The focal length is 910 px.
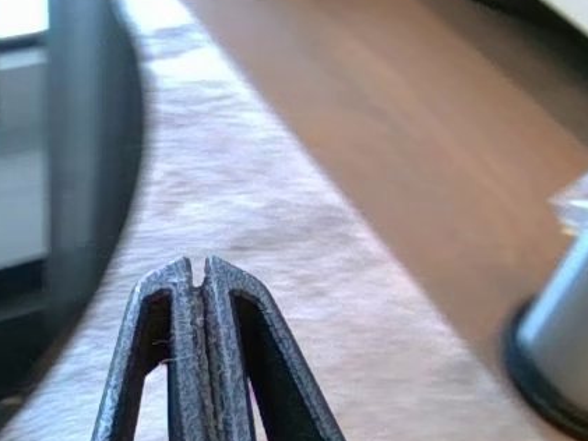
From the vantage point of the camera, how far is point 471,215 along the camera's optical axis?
1.32 metres

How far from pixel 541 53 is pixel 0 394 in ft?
4.60

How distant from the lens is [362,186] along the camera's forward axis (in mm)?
1322

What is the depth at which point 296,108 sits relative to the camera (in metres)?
1.43

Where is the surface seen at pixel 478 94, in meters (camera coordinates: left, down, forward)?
(-0.277, -0.191, 1.552)

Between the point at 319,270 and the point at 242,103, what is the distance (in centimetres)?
34.7

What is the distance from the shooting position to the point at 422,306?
1.16m

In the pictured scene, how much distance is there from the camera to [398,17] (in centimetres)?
168.3

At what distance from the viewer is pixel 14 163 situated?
0.55m

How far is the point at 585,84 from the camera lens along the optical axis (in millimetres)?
1626

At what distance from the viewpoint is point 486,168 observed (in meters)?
1.41

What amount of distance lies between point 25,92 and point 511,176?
0.94 m

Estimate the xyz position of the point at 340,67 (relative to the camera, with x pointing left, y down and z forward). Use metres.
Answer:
(-0.063, -0.238, 1.538)

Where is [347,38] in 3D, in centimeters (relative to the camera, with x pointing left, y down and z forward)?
(-7.6, -29.6, 160.7)

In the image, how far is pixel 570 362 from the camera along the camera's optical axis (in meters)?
1.05
